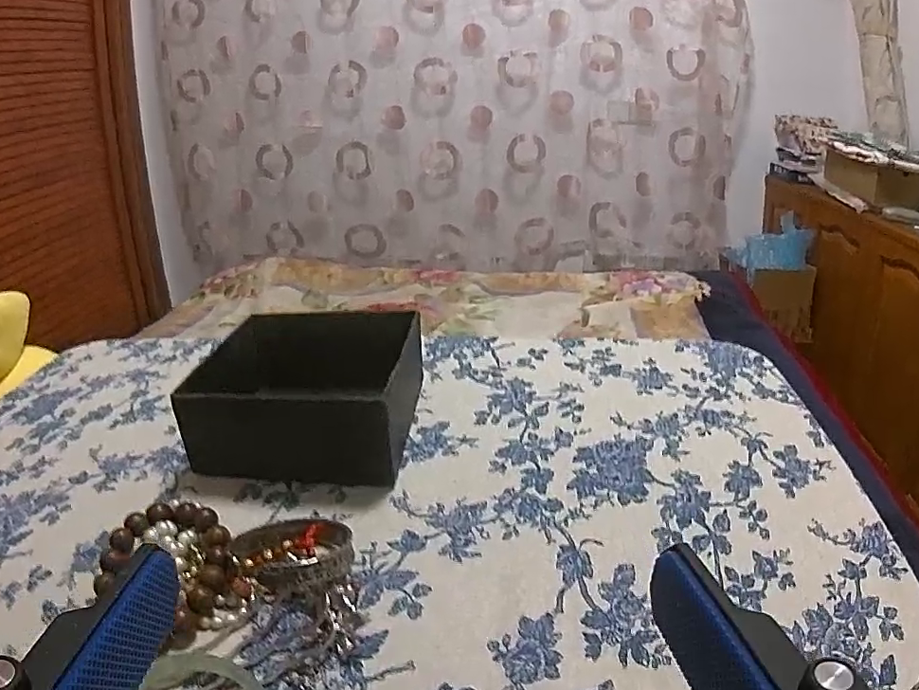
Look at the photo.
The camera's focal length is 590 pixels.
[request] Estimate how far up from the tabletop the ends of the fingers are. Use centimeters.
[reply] 10.7 centimeters
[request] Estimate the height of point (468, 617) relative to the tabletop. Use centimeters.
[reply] 0.0 centimeters
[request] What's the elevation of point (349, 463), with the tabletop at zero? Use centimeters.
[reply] 1.7 centimeters
